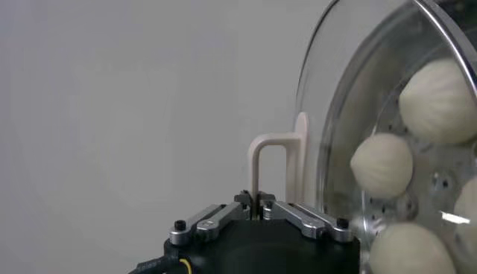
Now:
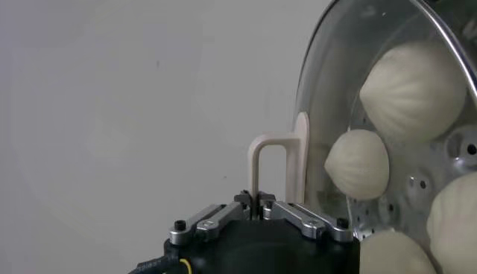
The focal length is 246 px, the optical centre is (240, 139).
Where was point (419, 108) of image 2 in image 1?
[458, 112]
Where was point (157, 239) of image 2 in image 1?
[166, 221]
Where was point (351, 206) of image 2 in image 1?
[366, 205]
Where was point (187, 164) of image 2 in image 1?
[206, 153]
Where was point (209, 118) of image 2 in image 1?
[234, 112]
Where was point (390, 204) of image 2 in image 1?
[409, 202]
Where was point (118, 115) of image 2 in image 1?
[147, 97]
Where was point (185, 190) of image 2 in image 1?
[201, 177]
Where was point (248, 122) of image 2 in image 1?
[270, 121]
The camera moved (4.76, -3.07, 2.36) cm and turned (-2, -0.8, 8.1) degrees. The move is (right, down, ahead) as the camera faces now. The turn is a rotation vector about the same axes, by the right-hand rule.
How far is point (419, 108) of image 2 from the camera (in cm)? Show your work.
Match in image 1: (458, 112)
Lens distortion: small
Corrected for the turn = (458, 112) rotated by (2, 0.8, -8.1) degrees = (459, 72)
Parallax in x = 459 − 419 = 40 px
Pixels from centre = 459 − 240 = 219 px
Depth = (focal length × move right − pixels from centre × move ahead) / parallax = (246 × 4.76 − 219 × 2.36) / 40 = (1170.96 − 516.84) / 40 = 654.12 / 40 = 16.4 cm
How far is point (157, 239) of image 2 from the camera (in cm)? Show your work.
Match in image 1: (166, 221)
Lens distortion: small
Corrected for the turn = (166, 221) rotated by (2, 0.8, -8.1) degrees = (182, 220)
Parallax in x = 182 − 157 = 25 px
Pixels from centre = 182 − 240 = -58 px
Depth = (focal length × move right − pixels from centre × move ahead) / parallax = (246 × 4.76 − (-58) × 2.36) / 25 = (1170.96 − (-136.88)) / 25 = 1307.84 / 25 = 52.3 cm
